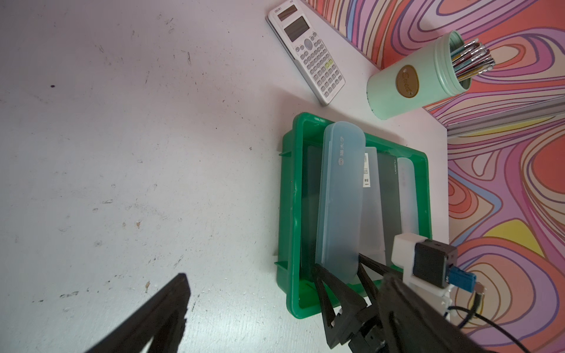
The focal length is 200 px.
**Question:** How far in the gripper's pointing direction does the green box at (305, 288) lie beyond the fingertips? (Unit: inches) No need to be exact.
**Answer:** 5 in

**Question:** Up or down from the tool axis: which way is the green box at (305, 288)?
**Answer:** down

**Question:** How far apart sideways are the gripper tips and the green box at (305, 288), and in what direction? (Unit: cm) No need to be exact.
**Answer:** right 3 cm

